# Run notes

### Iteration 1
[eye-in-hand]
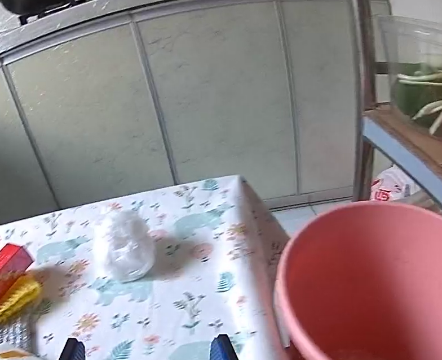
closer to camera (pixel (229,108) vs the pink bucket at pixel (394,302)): pink bucket at pixel (394,302)
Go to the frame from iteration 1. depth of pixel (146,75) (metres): 0.92
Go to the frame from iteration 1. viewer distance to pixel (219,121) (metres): 1.01

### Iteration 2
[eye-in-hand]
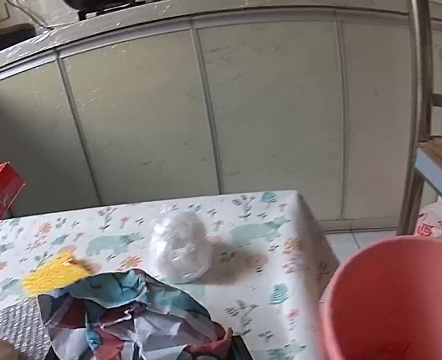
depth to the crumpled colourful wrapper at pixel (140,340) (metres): 0.09
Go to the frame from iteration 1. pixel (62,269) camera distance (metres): 0.33
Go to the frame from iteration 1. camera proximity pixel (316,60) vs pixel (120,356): pixel (120,356)
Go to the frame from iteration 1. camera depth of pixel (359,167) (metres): 0.60
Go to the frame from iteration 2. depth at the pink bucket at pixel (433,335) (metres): 0.33
